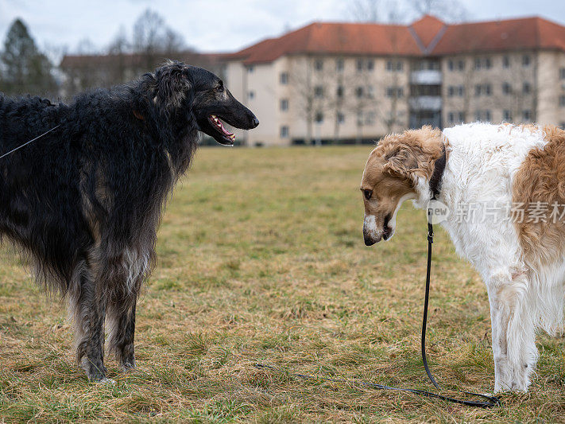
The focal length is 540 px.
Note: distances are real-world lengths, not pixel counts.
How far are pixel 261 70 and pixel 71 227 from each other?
6431cm

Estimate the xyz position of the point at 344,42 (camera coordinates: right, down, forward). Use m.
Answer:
(7.35, -20.07, 64.16)

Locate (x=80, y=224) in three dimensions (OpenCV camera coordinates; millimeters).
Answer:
(-1501, 94, 4033)

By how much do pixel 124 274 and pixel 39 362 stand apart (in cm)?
112

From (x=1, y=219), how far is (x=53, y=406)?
4.76 feet

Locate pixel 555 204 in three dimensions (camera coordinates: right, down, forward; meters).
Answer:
(1.75, -0.05, 3.47)

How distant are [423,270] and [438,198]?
12.4 feet

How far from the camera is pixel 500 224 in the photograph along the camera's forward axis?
3.52 metres

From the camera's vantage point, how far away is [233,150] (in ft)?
117

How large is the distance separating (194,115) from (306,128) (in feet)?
201

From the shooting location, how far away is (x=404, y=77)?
63.8m

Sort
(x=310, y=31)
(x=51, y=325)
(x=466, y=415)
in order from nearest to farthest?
(x=466, y=415), (x=51, y=325), (x=310, y=31)

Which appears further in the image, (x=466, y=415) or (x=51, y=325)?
(x=51, y=325)

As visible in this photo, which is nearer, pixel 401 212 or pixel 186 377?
pixel 186 377

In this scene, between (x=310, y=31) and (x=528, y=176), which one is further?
(x=310, y=31)

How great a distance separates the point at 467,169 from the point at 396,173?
0.48m

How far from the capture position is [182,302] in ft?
20.5

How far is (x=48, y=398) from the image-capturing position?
370 centimetres

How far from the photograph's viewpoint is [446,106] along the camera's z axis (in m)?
64.6

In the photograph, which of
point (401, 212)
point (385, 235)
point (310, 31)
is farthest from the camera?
point (310, 31)

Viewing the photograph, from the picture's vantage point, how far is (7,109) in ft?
13.5

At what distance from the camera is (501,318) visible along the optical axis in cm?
356

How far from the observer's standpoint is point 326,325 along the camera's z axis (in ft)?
17.8
